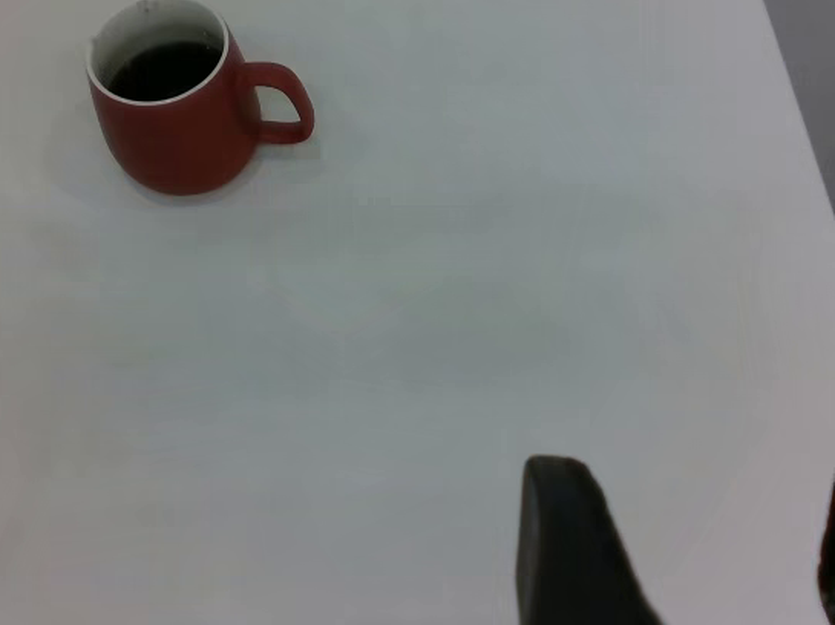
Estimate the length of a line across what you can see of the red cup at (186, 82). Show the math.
Real size ≈ 11.4 cm
Opposite edges: (142, 1), (236, 173)
Apparent size = √((236 - 142)² + (173 - 1)²) = 196 px
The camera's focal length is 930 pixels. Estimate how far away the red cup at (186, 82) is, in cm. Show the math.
Distance = focal length · real size / apparent size = 930 · 11.4 / 196 = 54.1 cm
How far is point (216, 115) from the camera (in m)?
0.52
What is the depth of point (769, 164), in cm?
56.3
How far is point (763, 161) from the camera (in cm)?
56.4
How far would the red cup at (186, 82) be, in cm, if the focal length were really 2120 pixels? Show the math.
Distance = focal length · real size / apparent size = 2120 · 11.4 / 196 = 123.3 cm
